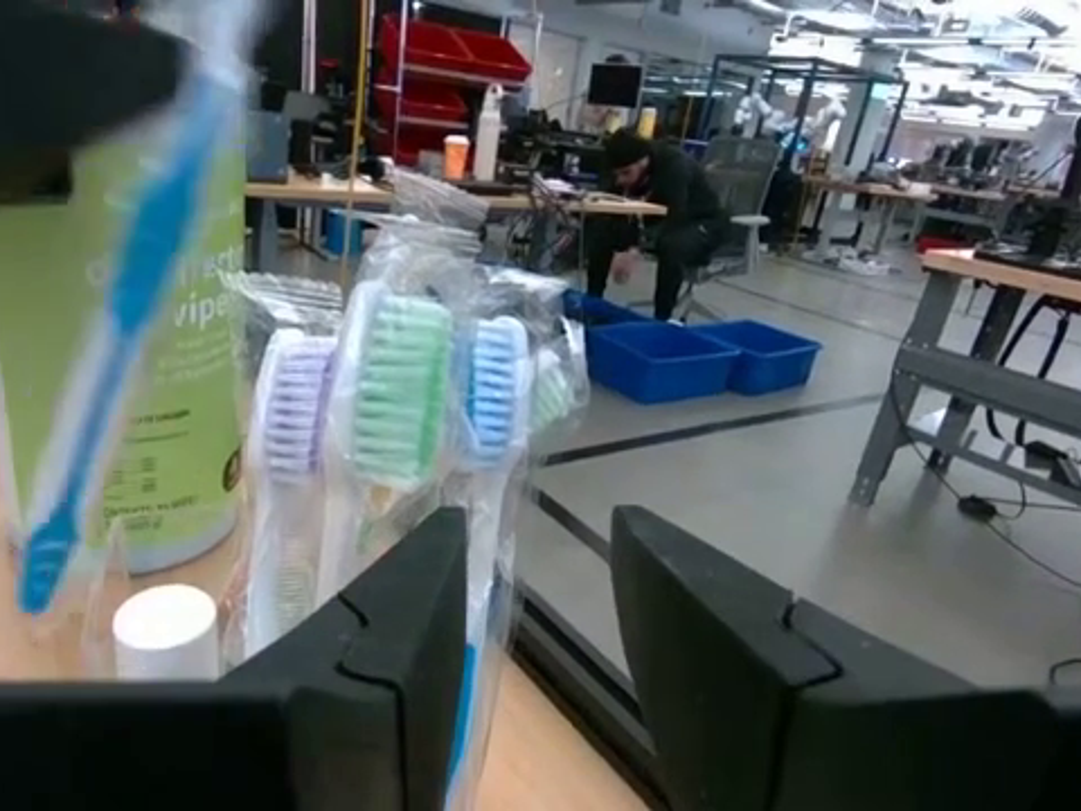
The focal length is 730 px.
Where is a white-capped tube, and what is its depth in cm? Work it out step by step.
Location: (165, 631)
Edges: (113, 631), (219, 631)
Size in pixels = 219 − 113 = 106 px
Physical size ≈ 2.3 cm
Depth = focal length × physical size / size in pixels = 730 × 2.3 / 106 = 15.8 cm
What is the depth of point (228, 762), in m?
0.04
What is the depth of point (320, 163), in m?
2.31
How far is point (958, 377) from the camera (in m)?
2.07
